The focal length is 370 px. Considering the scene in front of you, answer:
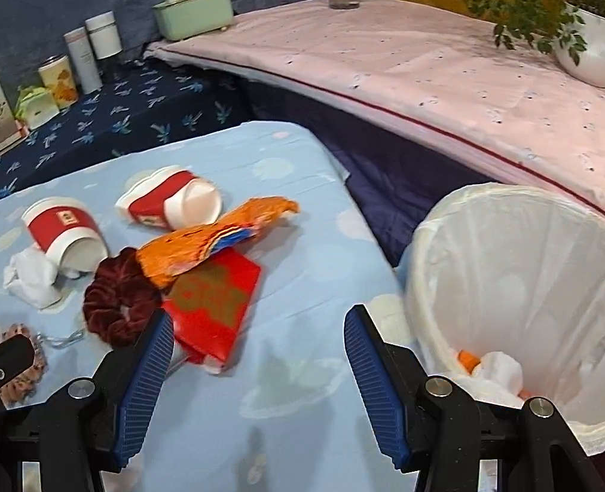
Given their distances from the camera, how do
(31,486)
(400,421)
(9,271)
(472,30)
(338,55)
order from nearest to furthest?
(400,421)
(31,486)
(9,271)
(338,55)
(472,30)

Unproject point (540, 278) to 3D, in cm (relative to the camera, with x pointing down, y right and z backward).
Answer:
(4.1, 27.3, -35.9)

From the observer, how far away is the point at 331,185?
1.238ft

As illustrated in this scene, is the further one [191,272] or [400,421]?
[191,272]

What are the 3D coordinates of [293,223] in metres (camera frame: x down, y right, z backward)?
(-0.020, -0.008, -0.335)

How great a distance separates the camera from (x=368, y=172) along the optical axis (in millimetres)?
734

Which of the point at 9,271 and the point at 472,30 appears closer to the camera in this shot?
the point at 9,271

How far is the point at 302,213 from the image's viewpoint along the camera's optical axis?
343mm

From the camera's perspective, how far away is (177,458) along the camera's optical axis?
0.193 m

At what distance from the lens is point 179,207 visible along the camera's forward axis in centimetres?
30.7

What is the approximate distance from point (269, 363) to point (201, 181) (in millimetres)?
179

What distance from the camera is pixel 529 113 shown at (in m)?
0.396

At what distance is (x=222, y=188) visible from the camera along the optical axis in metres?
0.386

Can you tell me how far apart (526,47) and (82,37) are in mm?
1084

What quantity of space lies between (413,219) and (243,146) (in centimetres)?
40.9

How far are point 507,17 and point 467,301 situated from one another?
0.489 meters

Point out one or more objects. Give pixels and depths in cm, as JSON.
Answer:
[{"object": "crumpled orange snack wrapper", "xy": [209, 241], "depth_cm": 24.3}, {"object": "plastic liner", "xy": [538, 301], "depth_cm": 37.1}]

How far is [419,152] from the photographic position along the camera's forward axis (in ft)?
1.932
